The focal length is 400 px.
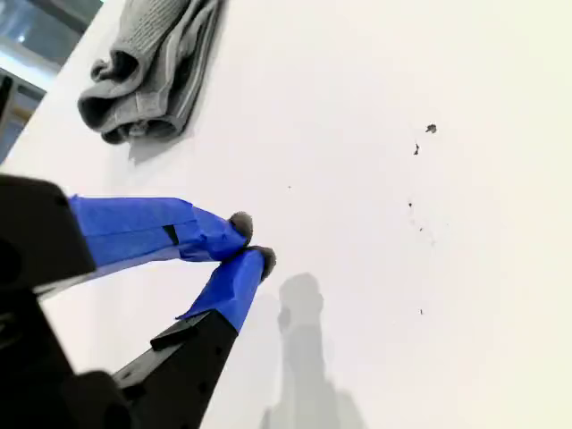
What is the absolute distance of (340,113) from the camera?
0.178 metres

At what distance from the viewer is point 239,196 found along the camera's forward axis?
0.673 feet

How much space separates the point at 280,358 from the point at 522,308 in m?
0.084

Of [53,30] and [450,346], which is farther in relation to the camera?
[53,30]

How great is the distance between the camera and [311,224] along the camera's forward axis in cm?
16.5

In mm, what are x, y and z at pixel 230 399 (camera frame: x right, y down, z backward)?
(-23, 74, -161)

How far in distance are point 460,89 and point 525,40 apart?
0.024 meters

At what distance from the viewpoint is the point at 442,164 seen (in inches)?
5.34

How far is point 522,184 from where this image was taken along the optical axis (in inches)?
4.58

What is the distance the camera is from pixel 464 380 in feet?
0.356

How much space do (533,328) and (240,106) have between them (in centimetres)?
18.5

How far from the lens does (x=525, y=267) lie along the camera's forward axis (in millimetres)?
108

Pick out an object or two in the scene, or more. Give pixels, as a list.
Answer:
- towel (147, 66)

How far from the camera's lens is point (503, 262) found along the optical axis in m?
0.112

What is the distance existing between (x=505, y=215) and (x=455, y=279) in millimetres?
23

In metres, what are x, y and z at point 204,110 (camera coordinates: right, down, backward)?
(-0.056, -0.068, -0.266)

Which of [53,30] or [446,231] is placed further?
[53,30]

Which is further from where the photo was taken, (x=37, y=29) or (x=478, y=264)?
(x=37, y=29)
